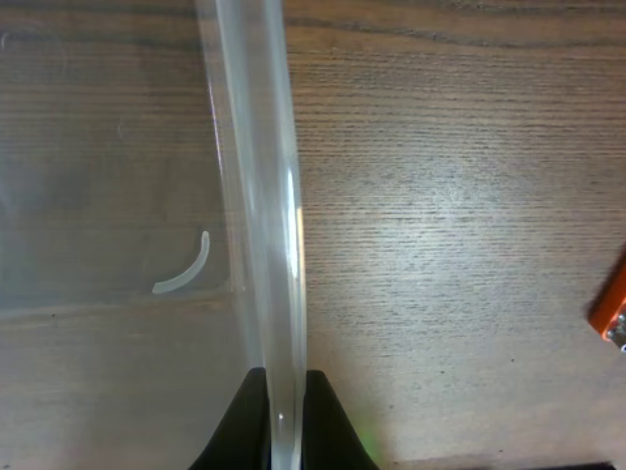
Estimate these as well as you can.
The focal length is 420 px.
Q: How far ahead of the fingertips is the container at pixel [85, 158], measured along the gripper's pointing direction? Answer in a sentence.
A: The along-axis distance from the fingertips to the container works out to 7.9 cm.
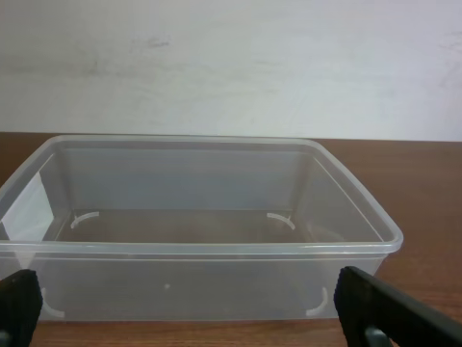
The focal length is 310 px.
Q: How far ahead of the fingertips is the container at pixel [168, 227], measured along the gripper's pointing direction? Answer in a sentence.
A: The along-axis distance from the fingertips to the container works out to 24.6 cm.
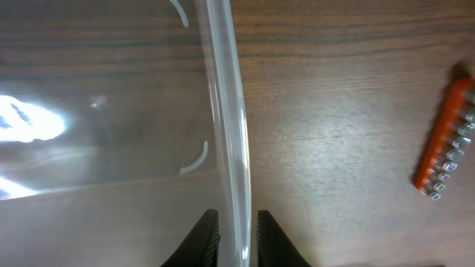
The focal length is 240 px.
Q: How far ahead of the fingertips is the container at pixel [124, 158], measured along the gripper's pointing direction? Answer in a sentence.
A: The along-axis distance from the fingertips to the container works out to 10.8 cm.
